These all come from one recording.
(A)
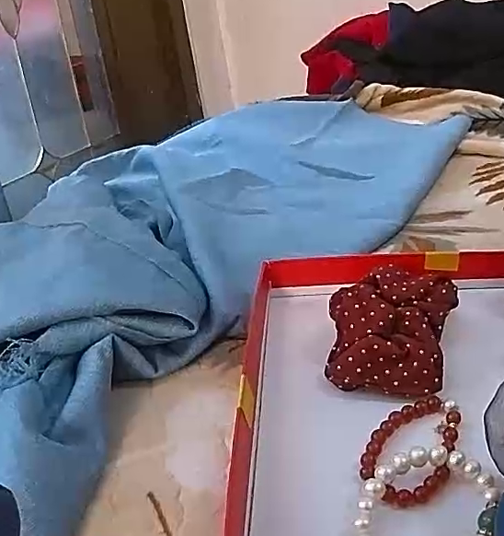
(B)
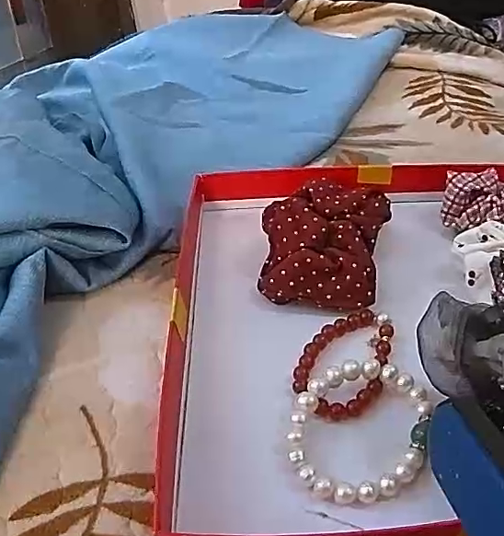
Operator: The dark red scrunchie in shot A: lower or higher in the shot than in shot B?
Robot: Lower.
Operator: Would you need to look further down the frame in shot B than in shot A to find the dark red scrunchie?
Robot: No.
